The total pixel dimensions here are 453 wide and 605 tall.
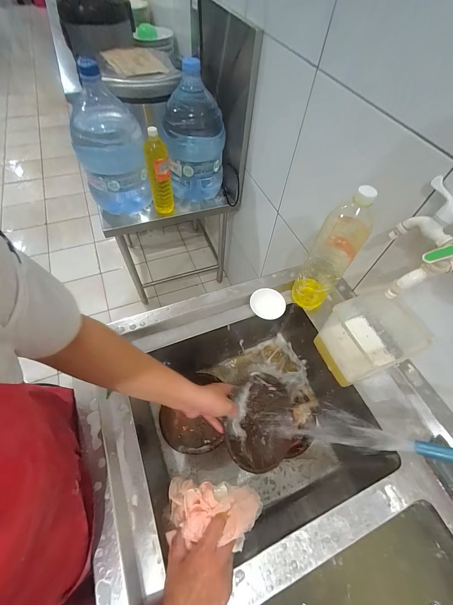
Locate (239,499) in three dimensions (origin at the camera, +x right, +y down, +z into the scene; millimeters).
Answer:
(22, 339, 447)

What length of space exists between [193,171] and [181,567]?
1.099m

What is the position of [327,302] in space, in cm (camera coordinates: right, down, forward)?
(26.3, -0.1, 67.4)

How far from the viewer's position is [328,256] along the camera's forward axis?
0.533 meters

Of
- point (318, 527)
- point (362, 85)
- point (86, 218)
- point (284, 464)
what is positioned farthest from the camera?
point (86, 218)

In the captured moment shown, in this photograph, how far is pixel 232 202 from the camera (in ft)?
4.052

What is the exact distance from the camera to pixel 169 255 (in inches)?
71.95

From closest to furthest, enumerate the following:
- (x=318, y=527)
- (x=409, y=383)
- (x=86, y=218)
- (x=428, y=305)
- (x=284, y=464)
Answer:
(x=318, y=527)
(x=428, y=305)
(x=409, y=383)
(x=284, y=464)
(x=86, y=218)

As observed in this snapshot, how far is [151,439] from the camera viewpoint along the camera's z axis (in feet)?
2.410

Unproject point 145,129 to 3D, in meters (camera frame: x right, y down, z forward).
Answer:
(-0.282, -0.598, 0.896)

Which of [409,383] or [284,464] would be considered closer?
[409,383]

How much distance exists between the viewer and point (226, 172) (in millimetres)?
1180

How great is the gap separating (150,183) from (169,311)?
63.9 cm

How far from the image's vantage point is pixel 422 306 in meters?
0.525

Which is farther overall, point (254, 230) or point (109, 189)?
point (254, 230)

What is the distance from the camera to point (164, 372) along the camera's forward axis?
453 mm

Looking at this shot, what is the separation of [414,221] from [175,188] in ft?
3.080

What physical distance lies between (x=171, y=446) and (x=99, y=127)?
985 millimetres

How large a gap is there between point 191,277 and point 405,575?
57.56 inches

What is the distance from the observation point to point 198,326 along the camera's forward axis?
2.061 feet

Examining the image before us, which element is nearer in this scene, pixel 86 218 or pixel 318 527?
pixel 318 527

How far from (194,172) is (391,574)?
1.211m

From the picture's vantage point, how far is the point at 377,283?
61.2 centimetres
